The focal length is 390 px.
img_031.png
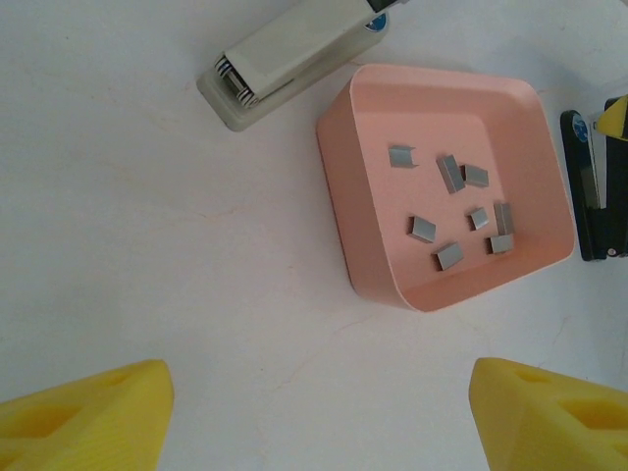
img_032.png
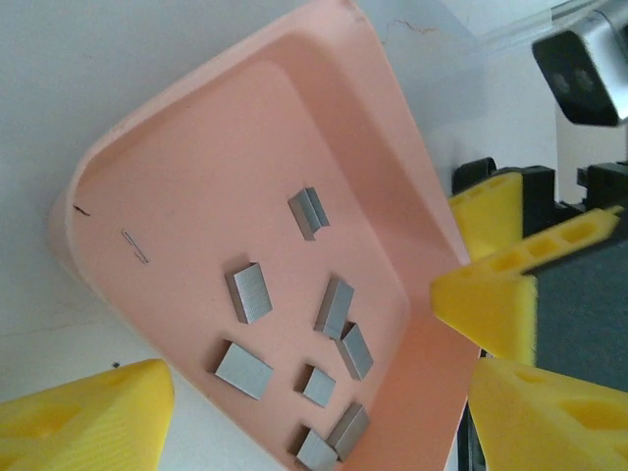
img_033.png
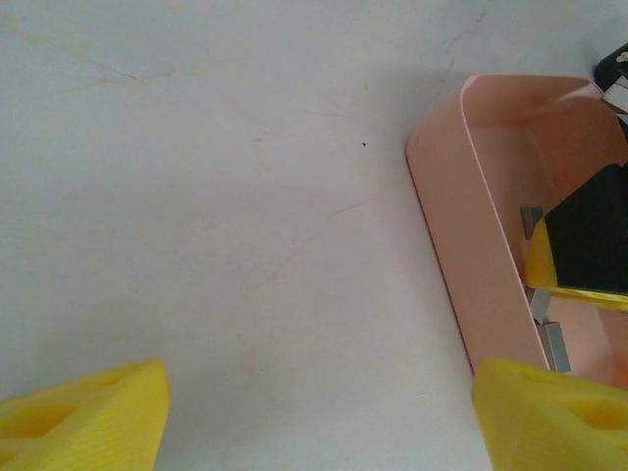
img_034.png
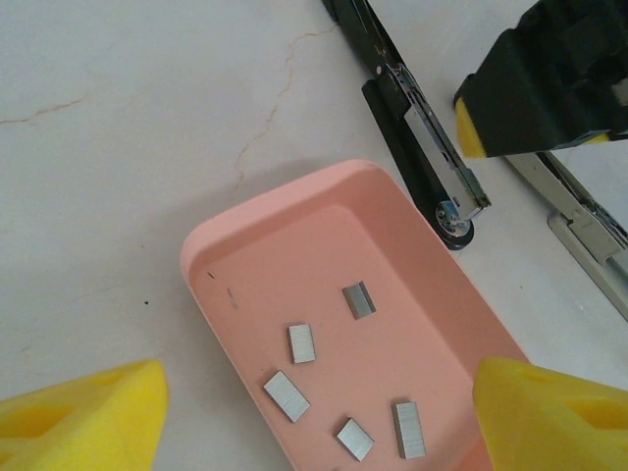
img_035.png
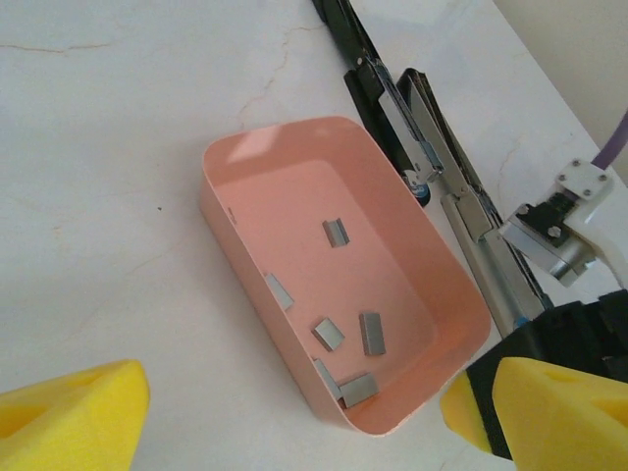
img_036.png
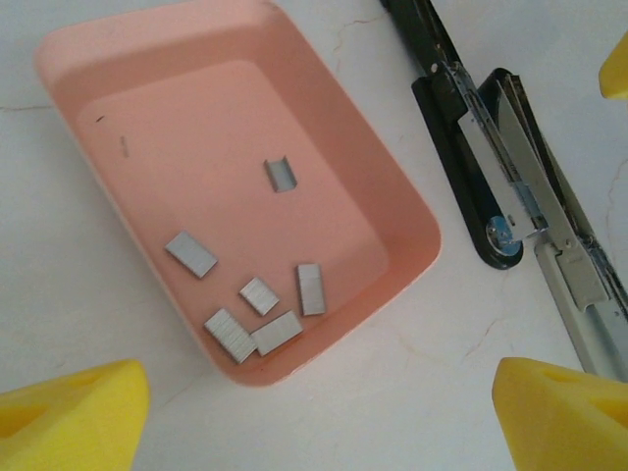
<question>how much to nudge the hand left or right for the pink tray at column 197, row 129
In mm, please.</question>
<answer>Left by 70 millimetres.</answer>
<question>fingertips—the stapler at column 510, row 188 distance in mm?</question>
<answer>204 millimetres.</answer>
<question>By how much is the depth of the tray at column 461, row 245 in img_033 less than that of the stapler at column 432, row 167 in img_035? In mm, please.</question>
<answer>136 millimetres.</answer>
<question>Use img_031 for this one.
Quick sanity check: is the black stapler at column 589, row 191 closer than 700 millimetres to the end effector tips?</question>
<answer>Yes.</answer>
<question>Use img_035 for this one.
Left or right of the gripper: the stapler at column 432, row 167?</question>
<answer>Right.</answer>
